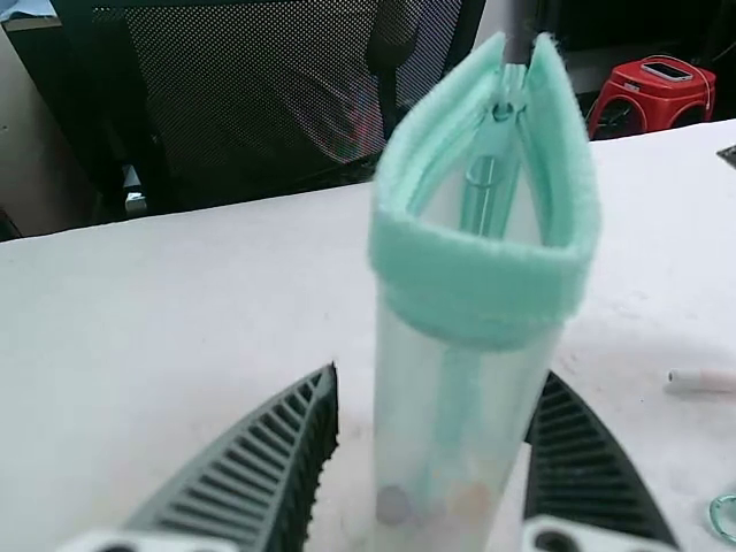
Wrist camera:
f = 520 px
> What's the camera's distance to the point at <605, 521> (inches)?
About 3.0 in.
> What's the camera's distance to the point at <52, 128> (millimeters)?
Close to 1221 mm.
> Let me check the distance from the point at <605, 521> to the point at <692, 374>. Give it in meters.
approx 0.274 m
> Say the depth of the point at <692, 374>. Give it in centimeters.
Estimated at 30.2 cm.
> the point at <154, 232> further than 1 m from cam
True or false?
false
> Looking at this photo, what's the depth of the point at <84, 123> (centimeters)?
123.9 cm from the camera.
